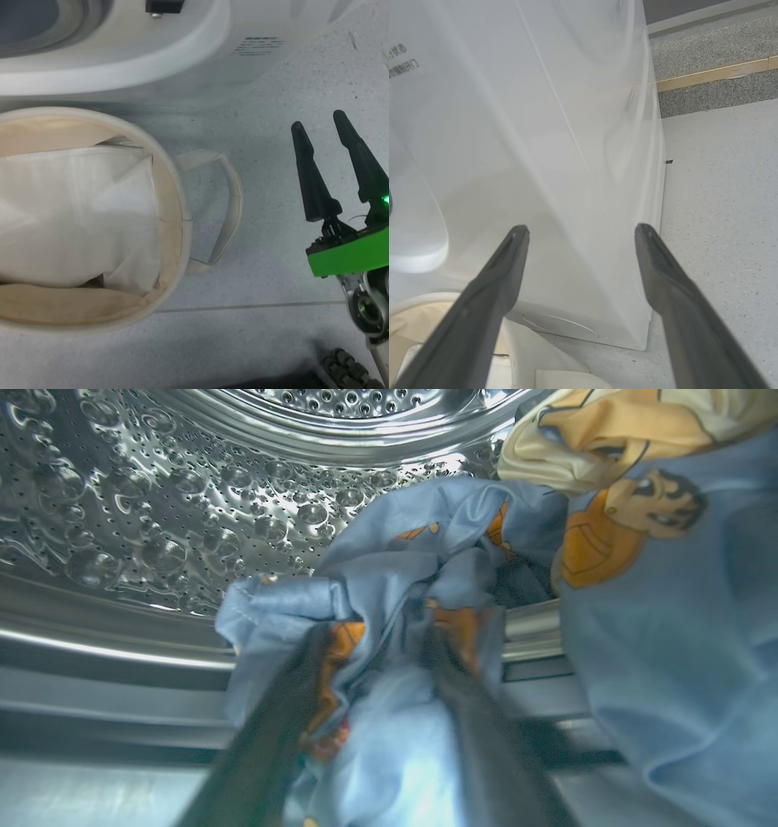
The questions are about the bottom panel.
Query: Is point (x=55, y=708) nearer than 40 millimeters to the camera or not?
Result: no
